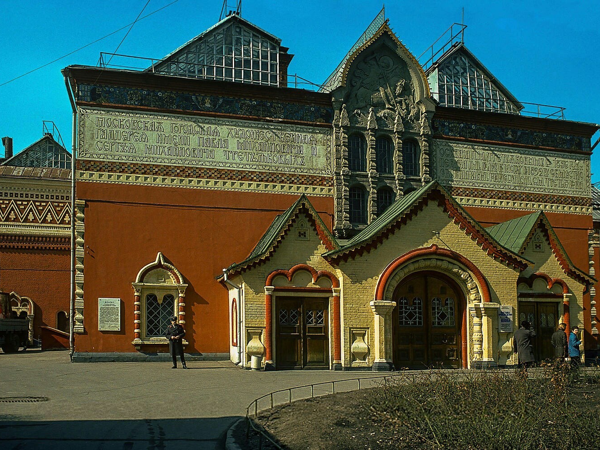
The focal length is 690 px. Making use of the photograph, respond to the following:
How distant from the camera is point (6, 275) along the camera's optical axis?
33579 mm

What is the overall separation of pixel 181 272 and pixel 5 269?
45.1 feet

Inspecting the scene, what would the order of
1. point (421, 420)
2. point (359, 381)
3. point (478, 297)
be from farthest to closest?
point (478, 297), point (359, 381), point (421, 420)

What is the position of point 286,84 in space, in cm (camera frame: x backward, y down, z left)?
(-2871, -589, 59)

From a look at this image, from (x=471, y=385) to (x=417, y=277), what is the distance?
34.2ft

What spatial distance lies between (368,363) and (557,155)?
1449cm

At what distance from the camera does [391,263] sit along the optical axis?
2216 centimetres

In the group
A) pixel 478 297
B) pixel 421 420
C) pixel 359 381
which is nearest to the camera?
pixel 421 420

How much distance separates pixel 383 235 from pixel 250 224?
223 inches

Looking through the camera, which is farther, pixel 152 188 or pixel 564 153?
pixel 564 153

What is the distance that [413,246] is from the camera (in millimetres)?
22398

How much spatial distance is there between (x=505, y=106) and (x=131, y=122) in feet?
57.3

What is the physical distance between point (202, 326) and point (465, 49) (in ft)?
59.7

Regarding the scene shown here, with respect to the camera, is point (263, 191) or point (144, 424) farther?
point (263, 191)

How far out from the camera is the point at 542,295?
2466cm

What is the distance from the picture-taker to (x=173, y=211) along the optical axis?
24782 mm

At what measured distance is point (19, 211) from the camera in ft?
111

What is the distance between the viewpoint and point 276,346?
21.6m

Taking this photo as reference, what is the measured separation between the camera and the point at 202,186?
82.6ft

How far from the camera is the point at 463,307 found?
909 inches

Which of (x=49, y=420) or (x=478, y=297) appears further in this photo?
(x=478, y=297)

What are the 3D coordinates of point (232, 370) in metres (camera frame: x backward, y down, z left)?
(-21.00, 4.46, 2.06)

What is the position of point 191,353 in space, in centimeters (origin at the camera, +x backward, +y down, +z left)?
(-2436, 457, 387)
